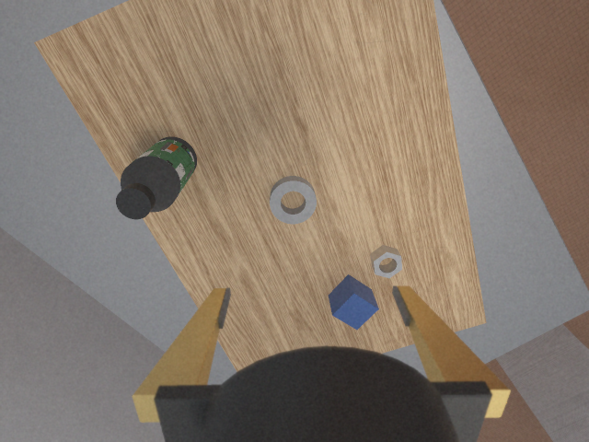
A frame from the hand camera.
The bottle @ (155, 178) — depth?
(1) 339 mm
(2) 160 mm
1
Tell me the distance from the viewpoint to the spot at (75, 401).
(1) 397 mm
(2) 608 mm
2
How far away from the viewer does the block @ (352, 302) sit?
(1) 966 mm
(2) 255 mm
(3) 1881 mm
(4) 496 mm
4
Which one's further back, the nut @ (388, 267) or the spot at (587, 197)?
(1) the nut @ (388, 267)
(2) the spot at (587, 197)
2
